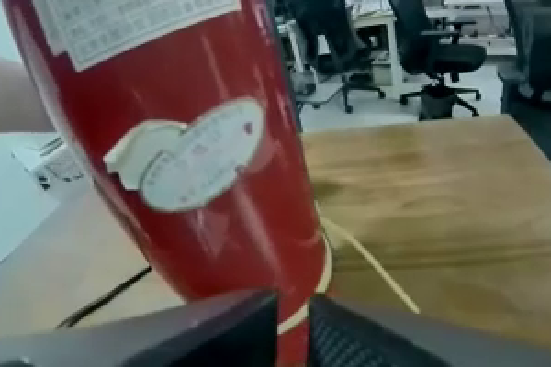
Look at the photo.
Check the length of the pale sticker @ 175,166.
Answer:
about 60 mm
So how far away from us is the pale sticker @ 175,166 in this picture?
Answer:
about 104 mm
